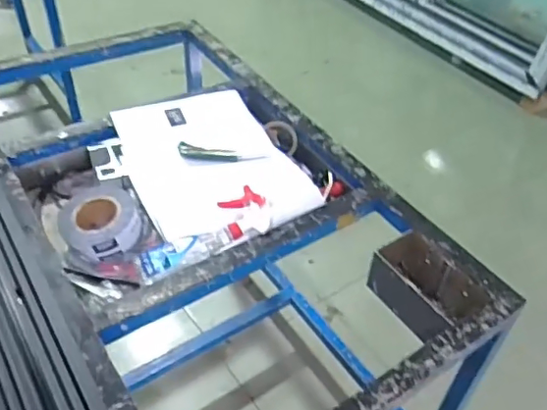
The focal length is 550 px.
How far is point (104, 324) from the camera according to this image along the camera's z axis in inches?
33.58

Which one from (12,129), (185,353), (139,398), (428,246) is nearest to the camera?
(428,246)

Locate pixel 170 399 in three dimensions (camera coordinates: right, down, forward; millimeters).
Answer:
(-329, 624, 1775)

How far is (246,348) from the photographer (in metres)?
1.77

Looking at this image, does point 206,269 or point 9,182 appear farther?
point 9,182

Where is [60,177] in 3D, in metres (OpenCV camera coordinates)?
(-0.462, -0.061, 1.218)

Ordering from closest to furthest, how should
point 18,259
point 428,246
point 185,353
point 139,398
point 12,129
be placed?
point 18,259
point 428,246
point 185,353
point 139,398
point 12,129

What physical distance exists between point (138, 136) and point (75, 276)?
1.174 feet

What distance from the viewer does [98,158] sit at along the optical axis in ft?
4.01

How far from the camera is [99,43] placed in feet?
5.01

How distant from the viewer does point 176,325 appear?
6.203 ft

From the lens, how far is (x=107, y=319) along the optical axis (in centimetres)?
85.5

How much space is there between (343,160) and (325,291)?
3.159ft

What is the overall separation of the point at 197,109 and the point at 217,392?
2.991ft

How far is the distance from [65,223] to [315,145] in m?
0.55

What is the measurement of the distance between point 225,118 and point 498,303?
2.356 feet

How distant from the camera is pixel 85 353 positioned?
806 mm

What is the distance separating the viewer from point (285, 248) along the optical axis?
996mm

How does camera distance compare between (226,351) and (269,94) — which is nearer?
(269,94)

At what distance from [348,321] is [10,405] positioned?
130.6 cm

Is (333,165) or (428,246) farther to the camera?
(333,165)

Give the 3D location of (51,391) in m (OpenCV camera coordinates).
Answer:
(-0.294, 0.249, 0.745)

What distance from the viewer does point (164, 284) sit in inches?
35.63
